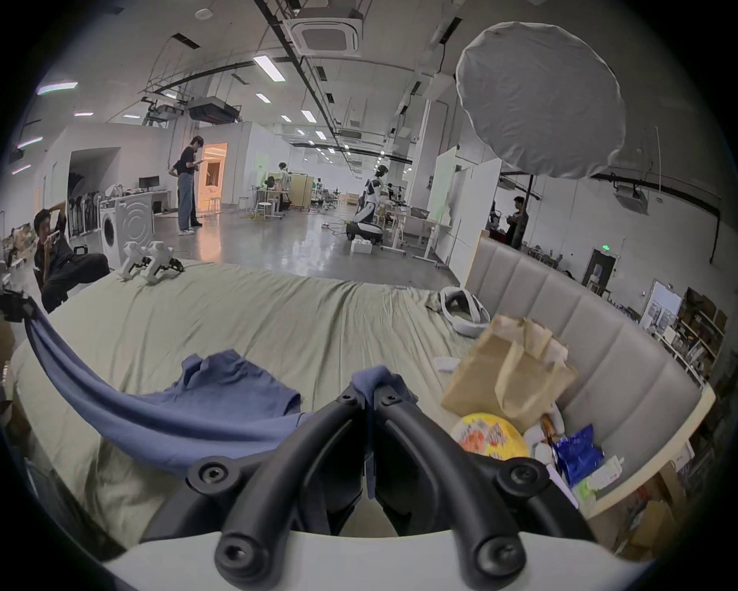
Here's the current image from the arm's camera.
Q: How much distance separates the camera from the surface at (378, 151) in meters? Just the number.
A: 6.21
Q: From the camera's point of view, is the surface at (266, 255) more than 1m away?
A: Yes.
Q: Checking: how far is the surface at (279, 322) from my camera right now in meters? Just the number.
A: 0.65
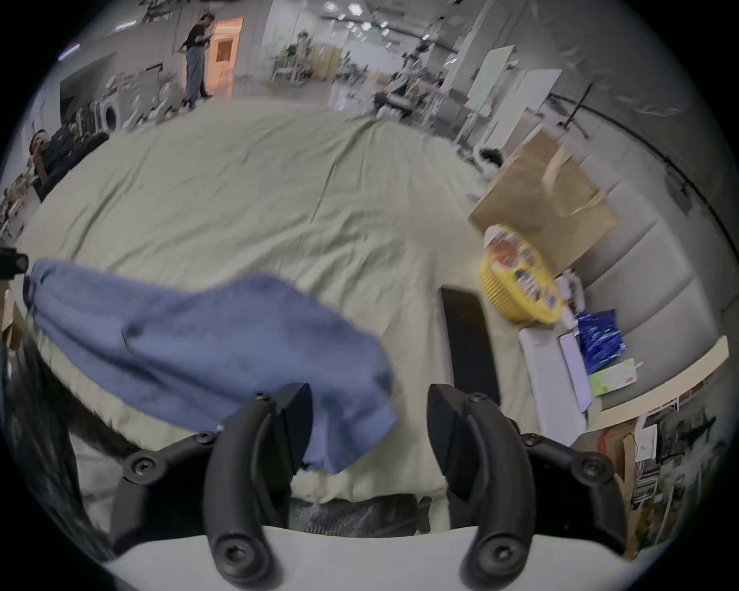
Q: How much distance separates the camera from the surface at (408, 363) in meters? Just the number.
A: 0.22
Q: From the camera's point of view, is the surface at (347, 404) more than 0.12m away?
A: Yes.
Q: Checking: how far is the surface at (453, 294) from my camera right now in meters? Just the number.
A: 0.28
